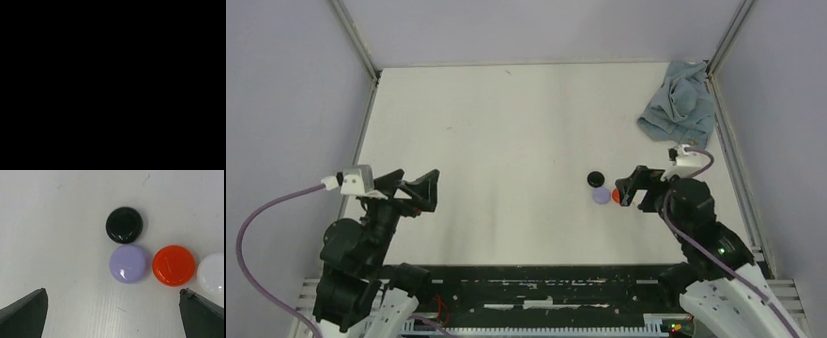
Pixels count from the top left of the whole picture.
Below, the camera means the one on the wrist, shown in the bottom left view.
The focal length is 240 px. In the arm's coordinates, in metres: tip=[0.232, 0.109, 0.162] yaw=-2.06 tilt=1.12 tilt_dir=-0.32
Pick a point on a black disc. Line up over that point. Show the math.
Black disc: at (123, 224)
Spot straight below the gripper: (153, 304)
Offset right in the picture ≈ -0.032 m
Offset up in the picture ≈ 0.101 m
Picture right, in the arm's axes = (cos(yaw), sin(yaw)) = (cos(-2.06), sin(-2.06)) = (-0.470, -0.883)
Picture up, in the arm's axes = (-sin(yaw), cos(yaw)) = (0.883, -0.470)
Move = offset right · picture right + offset up · picture up = -0.032 · (-0.470, -0.883) + 0.101 · (0.883, -0.470) = (0.104, -0.019) m
Goal = tip + move = (0.232, 0.109) + (0.104, -0.019) = (0.336, 0.090) m
Distance to move = √(0.104² + (-0.019)²) = 0.106 m
Lined up before moving (within 0.02 m)? 0.106 ≥ 0.02, so no
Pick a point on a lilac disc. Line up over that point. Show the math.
Lilac disc: at (128, 264)
Spot straight below the gripper: (153, 304)
Offset right in the picture ≈ -0.029 m
Offset up in the picture ≈ 0.049 m
Picture right, in the arm's axes = (cos(yaw), sin(yaw)) = (cos(-2.06), sin(-2.06)) = (-0.470, -0.883)
Picture up, in the arm's axes = (-sin(yaw), cos(yaw)) = (0.883, -0.470)
Move = offset right · picture right + offset up · picture up = -0.029 · (-0.470, -0.883) + 0.049 · (0.883, -0.470) = (0.057, 0.003) m
Goal = tip + move = (0.232, 0.109) + (0.057, 0.003) = (0.289, 0.112) m
Distance to move = √(0.057² + 0.003²) = 0.057 m
Lined up before moving (within 0.02 m)? 0.057 ≥ 0.02, so no
